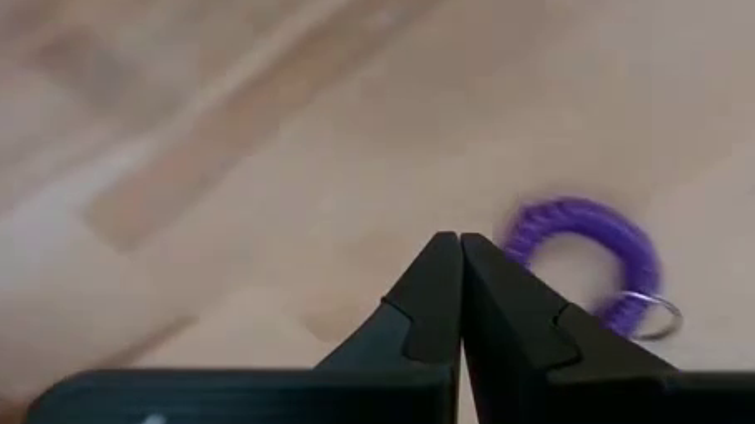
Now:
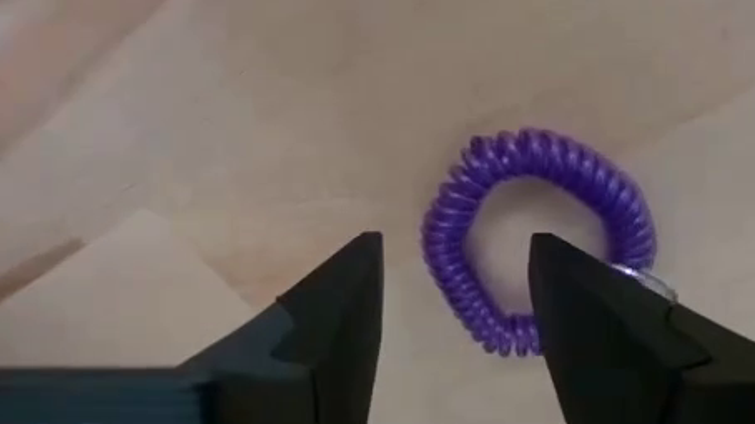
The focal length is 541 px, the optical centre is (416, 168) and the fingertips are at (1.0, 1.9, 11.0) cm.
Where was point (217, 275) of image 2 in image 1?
[309, 333]
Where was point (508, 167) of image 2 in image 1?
[554, 228]
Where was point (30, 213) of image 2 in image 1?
[149, 298]
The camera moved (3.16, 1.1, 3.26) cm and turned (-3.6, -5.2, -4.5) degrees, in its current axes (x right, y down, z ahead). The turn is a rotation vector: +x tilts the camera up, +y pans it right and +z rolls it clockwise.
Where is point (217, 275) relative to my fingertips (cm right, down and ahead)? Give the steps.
Match in image 1: (309, 333)
Lens distortion: small
Without the rotation = (309, 333) rotated by (3.6, 5.2, 4.5) degrees = (350, 288)
Disparity in x = 350 - 217 = 133 px
Pixels from centre = 350 - 416 = -66 px
Depth = (focal length × move right - pixels from centre × move ahead) / disparity = (541 × 3.16 - (-66) × 3.26) / 133 = (1709.56 - (-215.16)) / 133 = 1924.72 / 133 = 14.5 cm
Right of the camera = (x - centre x) × depth / focal length = (217 - 416) × 14.5 / 541 = -5.3 cm
Down from the camera = (y - centre y) × depth / focal length = (275 - 168) × 14.5 / 541 = 2.9 cm
From the fingertips = (right, down, depth) - fingertips = (-5.3, 2.9, 14.5) - (1.0, 1.9, 11.0) = (-6.3, 1.0, 3.5) cm
Would the fingertips close on that exact spot? no
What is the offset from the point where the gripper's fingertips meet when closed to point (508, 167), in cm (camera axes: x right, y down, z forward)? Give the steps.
Match in image 1: (554, 228)
Lens distortion: small
Without the rotation = (554, 228) rotated by (3.6, 5.2, 4.5) degrees = (603, 208)
Disparity in x = 603 - 508 = 95 px
Pixels from centre = 603 - 416 = 187 px
Depth = (focal length × move right - pixels from centre × move ahead) / disparity = (541 × 3.16 - 187 × 3.26) / 95 = (1709.56 - 609.62) / 95 = 1099.94 / 95 = 11.6 cm
Right of the camera = (x - centre x) × depth / focal length = (508 - 416) × 11.6 / 541 = 2.0 cm
Down from the camera = (y - centre y) × depth / focal length = (167 - 168) × 11.6 / 541 = 0.0 cm
From the fingertips = (right, down, depth) - fingertips = (2.0, 0.0, 11.6) - (1.0, 1.9, 11.0) = (1.0, -1.9, 0.6) cm
Would the fingertips close on that exact spot? maybe
